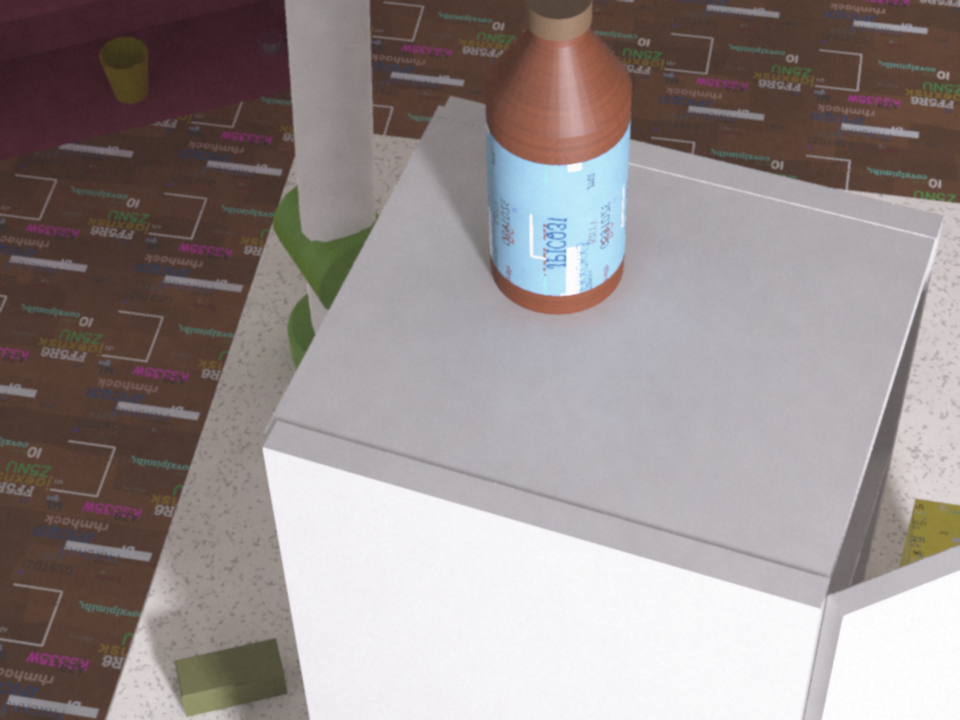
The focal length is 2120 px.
Q: distance between the block at (x=230, y=677) and the surface at (x=468, y=73)? A rough figure will do.

1.9 metres.

Checking: how far is the surface at (x=468, y=73) from my camera right now? A rough figure will do.

3.4 metres.

What is the depth value of the block at (x=230, y=677)? A rough figure will do.

1.6 metres.

How far into the scene is the bottle at (x=557, y=161), counting from the camera? A rough figure will do.

1.0 metres.

What is the depth separation between the surface at (x=228, y=661) and the surface at (x=80, y=159), the farther of the two? A rough figure will do.

1.7 metres.

Please tell me whether the surface at (x=260, y=693) or the surface at (x=139, y=28) is farther from the camera.

The surface at (x=139, y=28).

Estimate the distance that separates the bottle at (x=557, y=161) and the surface at (x=463, y=125). A rough figure will do.

0.2 metres.

In this picture, how far from the camera is the surface at (x=134, y=86)? A rough figure will do.

3.3 metres.

